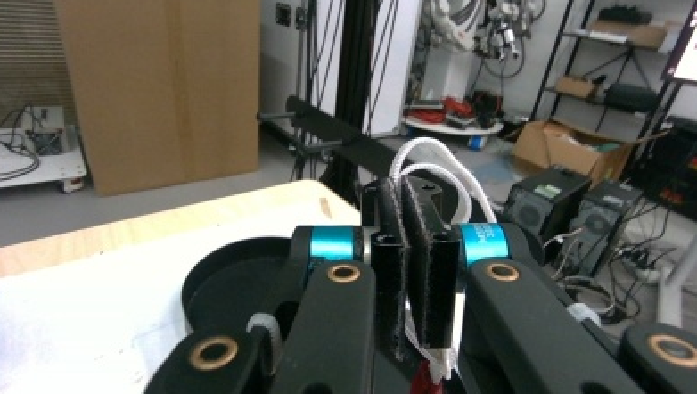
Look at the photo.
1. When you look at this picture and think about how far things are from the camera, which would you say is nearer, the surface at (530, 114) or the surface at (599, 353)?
The surface at (599, 353)
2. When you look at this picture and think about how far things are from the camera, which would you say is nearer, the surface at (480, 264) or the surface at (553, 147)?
The surface at (480, 264)
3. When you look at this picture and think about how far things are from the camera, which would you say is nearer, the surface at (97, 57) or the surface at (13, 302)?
The surface at (13, 302)
